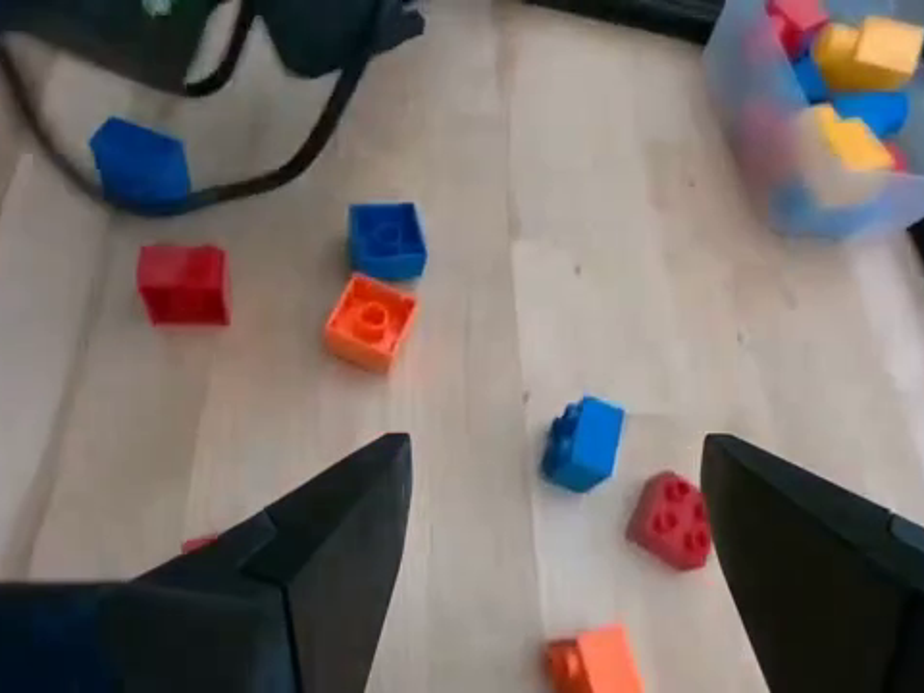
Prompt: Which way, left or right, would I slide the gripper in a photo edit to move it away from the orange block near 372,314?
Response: right

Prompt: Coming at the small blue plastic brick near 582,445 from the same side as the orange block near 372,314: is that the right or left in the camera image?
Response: left

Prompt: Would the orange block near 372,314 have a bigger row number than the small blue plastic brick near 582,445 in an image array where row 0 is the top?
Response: no

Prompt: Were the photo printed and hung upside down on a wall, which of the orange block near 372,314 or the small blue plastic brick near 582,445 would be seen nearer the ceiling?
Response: the small blue plastic brick

